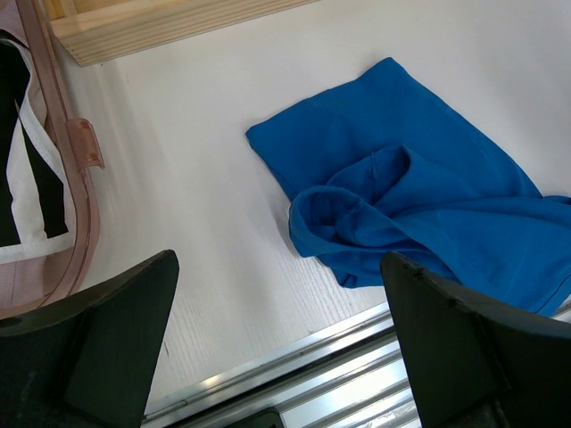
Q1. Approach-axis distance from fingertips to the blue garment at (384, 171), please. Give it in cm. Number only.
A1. 18.0

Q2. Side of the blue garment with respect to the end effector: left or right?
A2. right

